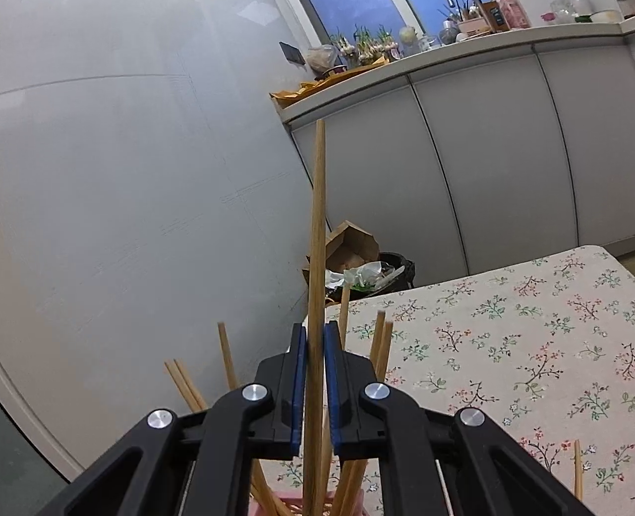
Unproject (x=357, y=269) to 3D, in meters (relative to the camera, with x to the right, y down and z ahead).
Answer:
(0.088, 0.025, 0.673)

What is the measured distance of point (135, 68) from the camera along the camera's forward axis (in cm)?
42.5

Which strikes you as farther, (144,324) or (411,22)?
(411,22)

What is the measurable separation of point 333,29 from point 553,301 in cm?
157.8

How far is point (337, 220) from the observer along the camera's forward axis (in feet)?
3.189

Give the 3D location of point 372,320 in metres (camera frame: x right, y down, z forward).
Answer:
(0.090, 0.104, 0.495)

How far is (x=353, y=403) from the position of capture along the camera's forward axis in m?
0.074

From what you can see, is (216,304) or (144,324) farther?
(216,304)

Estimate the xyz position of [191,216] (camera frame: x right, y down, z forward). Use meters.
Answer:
(-0.228, -0.074, 0.517)

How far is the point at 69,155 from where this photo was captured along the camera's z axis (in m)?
0.315

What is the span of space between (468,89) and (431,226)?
420 millimetres

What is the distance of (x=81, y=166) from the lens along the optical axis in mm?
332

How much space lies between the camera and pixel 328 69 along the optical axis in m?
1.242

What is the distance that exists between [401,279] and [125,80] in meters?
0.703

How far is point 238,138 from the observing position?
677 mm

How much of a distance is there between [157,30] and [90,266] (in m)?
0.541

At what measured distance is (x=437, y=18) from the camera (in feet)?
3.464

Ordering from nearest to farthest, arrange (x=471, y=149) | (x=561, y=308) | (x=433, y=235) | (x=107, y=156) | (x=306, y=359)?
(x=306, y=359), (x=561, y=308), (x=107, y=156), (x=471, y=149), (x=433, y=235)

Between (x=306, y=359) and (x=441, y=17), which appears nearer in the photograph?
(x=306, y=359)

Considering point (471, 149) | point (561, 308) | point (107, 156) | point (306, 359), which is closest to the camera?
point (306, 359)

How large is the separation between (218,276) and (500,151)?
781 mm

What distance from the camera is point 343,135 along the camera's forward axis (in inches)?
33.45

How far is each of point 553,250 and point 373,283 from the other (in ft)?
2.045
